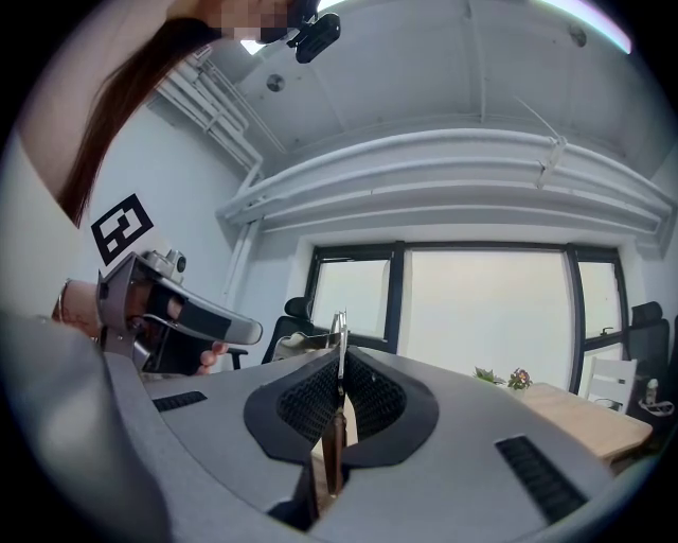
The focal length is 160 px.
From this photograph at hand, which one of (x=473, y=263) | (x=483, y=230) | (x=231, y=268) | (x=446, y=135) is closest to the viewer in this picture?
(x=446, y=135)

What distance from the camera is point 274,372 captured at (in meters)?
0.069

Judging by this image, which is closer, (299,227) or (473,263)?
(473,263)

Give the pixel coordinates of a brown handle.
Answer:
[335, 454]

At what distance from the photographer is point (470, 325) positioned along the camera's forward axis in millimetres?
1001

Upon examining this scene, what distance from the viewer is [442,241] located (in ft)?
4.049

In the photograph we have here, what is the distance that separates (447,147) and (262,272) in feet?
6.291

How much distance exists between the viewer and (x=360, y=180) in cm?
101.6

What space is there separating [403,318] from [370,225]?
80.5cm

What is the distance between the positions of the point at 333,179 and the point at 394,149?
1.657 ft

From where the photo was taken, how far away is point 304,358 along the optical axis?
0.295 ft

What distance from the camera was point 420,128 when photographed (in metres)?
1.243

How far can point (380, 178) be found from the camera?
3.173 feet

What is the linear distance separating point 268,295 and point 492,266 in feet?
6.707

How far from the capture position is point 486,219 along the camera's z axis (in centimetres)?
87.0

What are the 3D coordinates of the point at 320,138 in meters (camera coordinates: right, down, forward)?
(-0.326, -1.804, 1.803)

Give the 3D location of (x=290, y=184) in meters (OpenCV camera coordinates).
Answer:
(-0.413, -0.669, 1.112)

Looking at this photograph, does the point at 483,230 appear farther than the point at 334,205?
No
